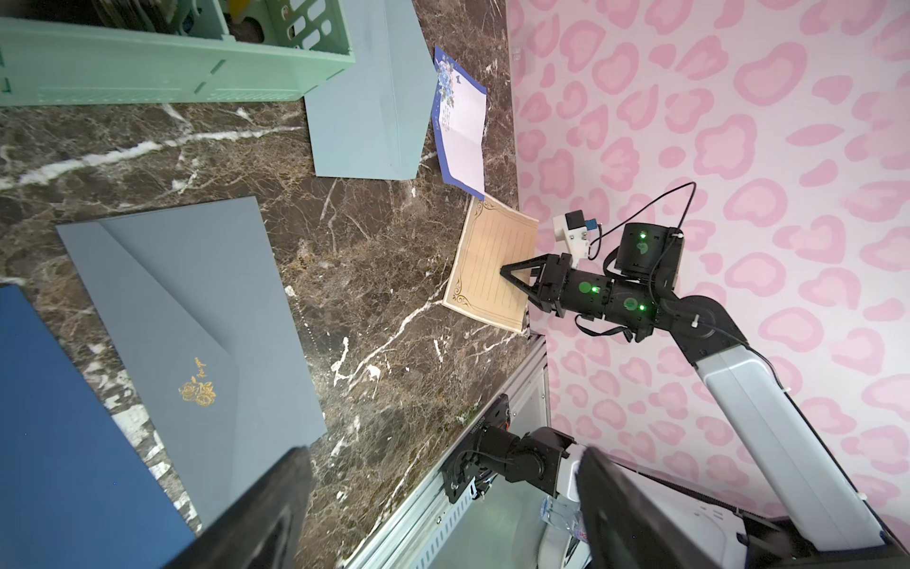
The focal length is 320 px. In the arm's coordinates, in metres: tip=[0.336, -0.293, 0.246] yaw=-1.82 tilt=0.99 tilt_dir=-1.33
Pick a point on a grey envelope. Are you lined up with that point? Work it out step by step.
Grey envelope: at (178, 273)
Where the gripper would land if lowered straight down: (193, 346)
Error right in the image ≈ -0.007 m
Error up in the image ≈ 0.050 m
Image right, in the arm's axes = (cos(yaw), sin(yaw)) = (cos(-1.82), sin(-1.82)) = (-0.247, -0.969)
Image up, in the arm's axes = (-sin(yaw), cos(yaw)) = (0.969, -0.247)
Move = error right × image right + error up × image up = -0.007 × (-0.247, -0.969) + 0.050 × (0.969, -0.247) = (0.050, -0.006) m
New position = tip + move = (0.336, -0.293) + (0.050, -0.006) = (0.386, -0.299) m
Distance to move = √(0.050² + (-0.006)²) = 0.050 m
Lined up (within 0.02 m)? 0.050 ≥ 0.02, so no
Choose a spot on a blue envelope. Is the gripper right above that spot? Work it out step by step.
Blue envelope: at (368, 111)
Where the gripper would land if lowered straight down: (193, 346)
Error right in the image ≈ 0.154 m
Error up in the image ≈ 0.203 m
Image right, in the arm's axes = (cos(yaw), sin(yaw)) = (cos(-1.82), sin(-1.82)) = (-0.247, -0.969)
Image up, in the arm's axes = (-sin(yaw), cos(yaw)) = (0.969, -0.247)
Move = error right × image right + error up × image up = 0.154 × (-0.247, -0.969) + 0.203 × (0.969, -0.247) = (0.159, -0.199) m
New position = tip + move = (0.336, -0.293) + (0.159, -0.199) = (0.495, -0.492) m
Distance to move = √(0.159² + (-0.199)²) = 0.255 m
Lined up (within 0.02 m)? 0.255 ≥ 0.02, so no
